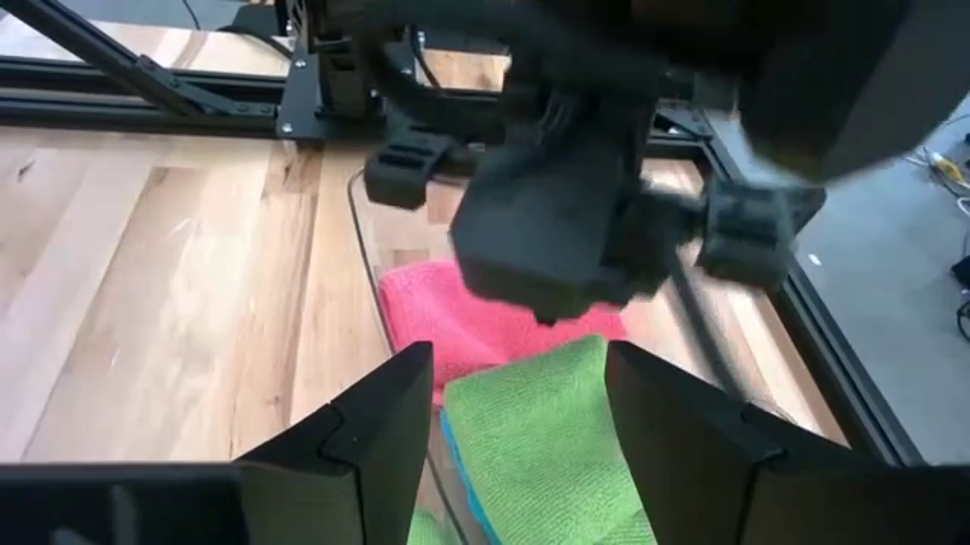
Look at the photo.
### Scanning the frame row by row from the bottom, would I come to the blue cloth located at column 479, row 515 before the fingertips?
Yes.

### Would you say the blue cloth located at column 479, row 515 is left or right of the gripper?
left

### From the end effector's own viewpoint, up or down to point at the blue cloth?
down

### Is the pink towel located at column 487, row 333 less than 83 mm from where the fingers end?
No.

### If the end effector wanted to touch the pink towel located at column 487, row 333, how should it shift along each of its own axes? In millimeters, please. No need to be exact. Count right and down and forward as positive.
(-7, 86, 178)

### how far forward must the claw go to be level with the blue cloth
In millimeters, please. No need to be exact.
87

